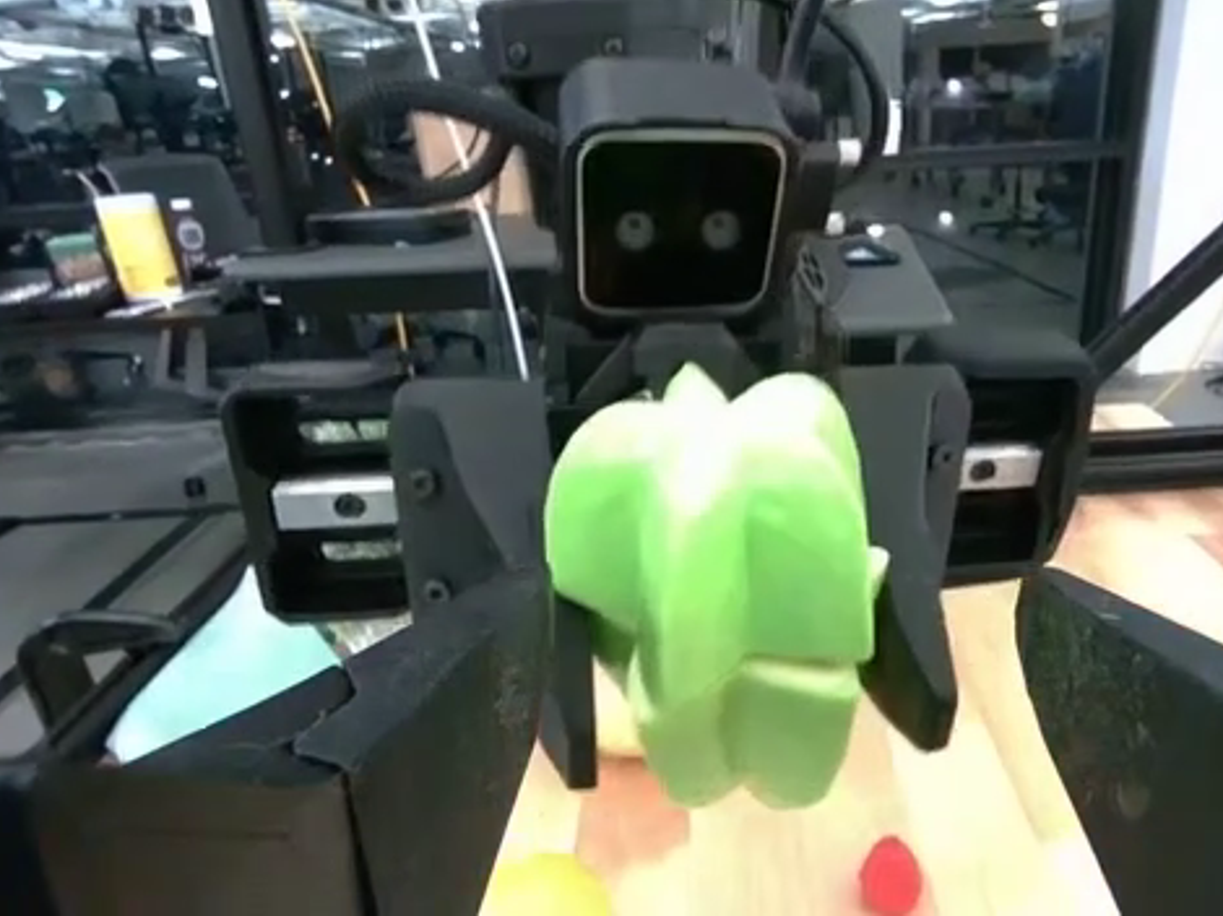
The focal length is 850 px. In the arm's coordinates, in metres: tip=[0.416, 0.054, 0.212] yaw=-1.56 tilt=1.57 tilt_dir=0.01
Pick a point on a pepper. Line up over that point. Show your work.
Pepper: pixel (711, 579)
Spot straight below the gripper: (791, 602)
Gap right in the image ~ -0.010 m
Gap up in the image ~ -0.001 m
Image right, in the arm's axes = (cos(yaw), sin(yaw)) = (cos(-1.56), sin(-1.56)) = (0.011, -1.000)
Image up, in the arm's axes = (-sin(yaw), cos(yaw)) = (1.000, 0.011)
Move = gap right * image right + gap up * image up = -0.010 * (0.011, -1.000) + (-0.001) * (1.000, 0.011) = (-0.001, 0.010) m
Target = tip + move = (0.416, 0.054) + (-0.001, 0.010) = (0.415, 0.064) m
Distance to move = sqrt((-0.001)**2 + 0.010**2) = 0.010 m
Lined up before the move (within 0.02 m)? 0.010 < 0.02, so yes
